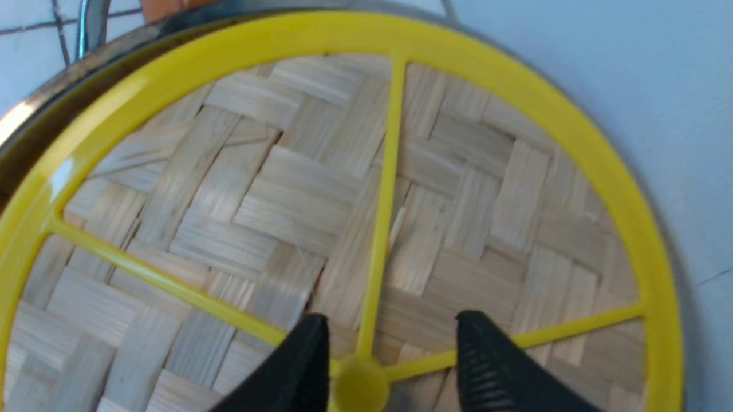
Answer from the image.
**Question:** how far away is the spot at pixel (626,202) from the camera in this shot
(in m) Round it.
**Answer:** 0.17

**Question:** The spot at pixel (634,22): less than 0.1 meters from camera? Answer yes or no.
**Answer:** No.

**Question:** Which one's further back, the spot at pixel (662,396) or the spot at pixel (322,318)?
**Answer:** spot at pixel (662,396)

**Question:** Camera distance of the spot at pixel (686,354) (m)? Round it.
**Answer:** 0.18

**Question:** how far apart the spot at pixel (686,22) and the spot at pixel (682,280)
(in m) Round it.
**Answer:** 0.09

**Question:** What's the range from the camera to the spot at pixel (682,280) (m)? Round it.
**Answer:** 0.19

